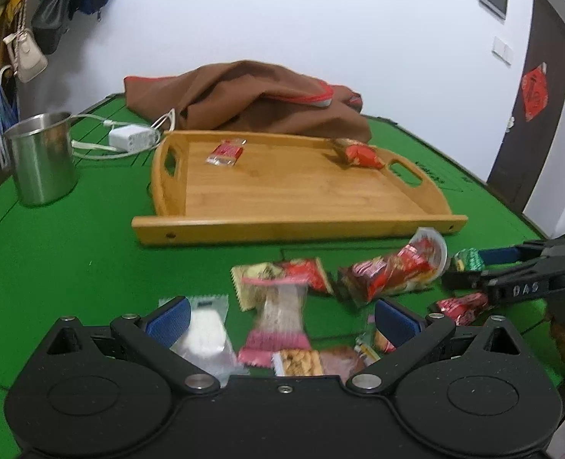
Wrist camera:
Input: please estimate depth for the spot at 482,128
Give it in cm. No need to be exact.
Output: 108
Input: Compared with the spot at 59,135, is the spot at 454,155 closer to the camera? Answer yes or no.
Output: no
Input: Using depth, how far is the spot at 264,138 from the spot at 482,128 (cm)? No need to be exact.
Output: 124
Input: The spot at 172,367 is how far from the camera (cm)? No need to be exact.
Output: 6
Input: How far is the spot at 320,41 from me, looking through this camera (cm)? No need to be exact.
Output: 79
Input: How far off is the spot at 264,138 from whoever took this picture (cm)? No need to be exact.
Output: 44
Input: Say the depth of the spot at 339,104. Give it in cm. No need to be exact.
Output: 49
